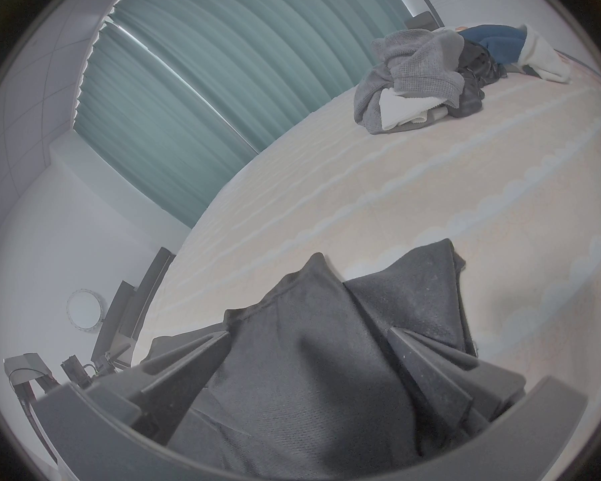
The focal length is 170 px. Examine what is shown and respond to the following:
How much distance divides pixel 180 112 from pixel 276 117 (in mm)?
916

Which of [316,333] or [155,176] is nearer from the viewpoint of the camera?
[316,333]

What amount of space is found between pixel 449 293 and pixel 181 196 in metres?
2.510

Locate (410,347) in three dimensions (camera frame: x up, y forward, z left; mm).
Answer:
(-46, 60, -48)

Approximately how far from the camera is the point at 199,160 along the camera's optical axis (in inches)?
61.61

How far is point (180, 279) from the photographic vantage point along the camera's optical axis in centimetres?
52.9

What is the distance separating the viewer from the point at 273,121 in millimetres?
1277

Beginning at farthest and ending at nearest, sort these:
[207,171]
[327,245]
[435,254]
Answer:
[207,171] > [327,245] > [435,254]

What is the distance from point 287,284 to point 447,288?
12.7 centimetres

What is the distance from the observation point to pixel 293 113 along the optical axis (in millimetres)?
1220

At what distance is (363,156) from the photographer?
0.227 metres

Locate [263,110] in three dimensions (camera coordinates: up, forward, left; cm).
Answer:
(106.4, 120.8, 30.3)

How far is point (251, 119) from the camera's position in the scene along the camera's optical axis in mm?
1267

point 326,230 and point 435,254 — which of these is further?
point 326,230

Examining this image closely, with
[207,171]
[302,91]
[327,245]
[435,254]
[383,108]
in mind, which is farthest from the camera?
[207,171]

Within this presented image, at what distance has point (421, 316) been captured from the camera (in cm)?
7.4

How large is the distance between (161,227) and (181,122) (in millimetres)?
1425

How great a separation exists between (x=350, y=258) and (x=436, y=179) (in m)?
0.109

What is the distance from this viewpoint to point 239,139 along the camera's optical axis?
1402 millimetres

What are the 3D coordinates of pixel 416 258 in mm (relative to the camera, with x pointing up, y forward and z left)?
(-10, 92, -70)

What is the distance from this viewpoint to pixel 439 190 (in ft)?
0.388

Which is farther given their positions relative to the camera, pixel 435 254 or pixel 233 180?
pixel 233 180

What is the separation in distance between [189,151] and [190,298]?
177.3cm
